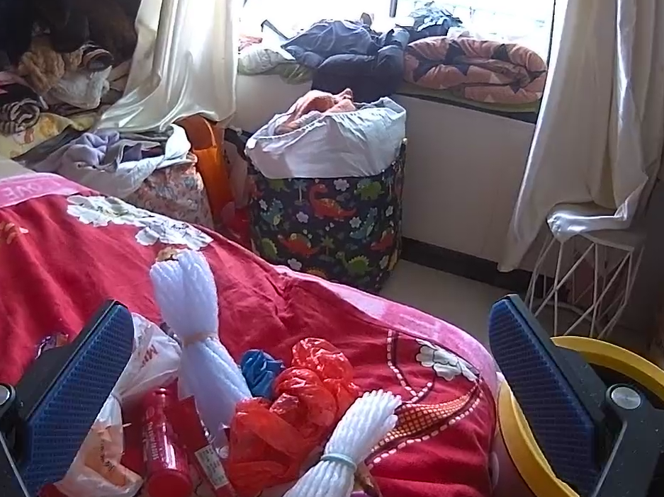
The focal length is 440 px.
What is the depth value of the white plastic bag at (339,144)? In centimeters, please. 125.2
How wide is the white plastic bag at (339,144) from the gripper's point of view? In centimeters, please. 18.7
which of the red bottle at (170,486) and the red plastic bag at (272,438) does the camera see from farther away red plastic bag
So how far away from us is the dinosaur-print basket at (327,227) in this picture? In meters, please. 1.325
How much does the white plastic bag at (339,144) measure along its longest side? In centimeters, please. 50.2
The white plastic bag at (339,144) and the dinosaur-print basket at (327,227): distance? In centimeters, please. 25.7
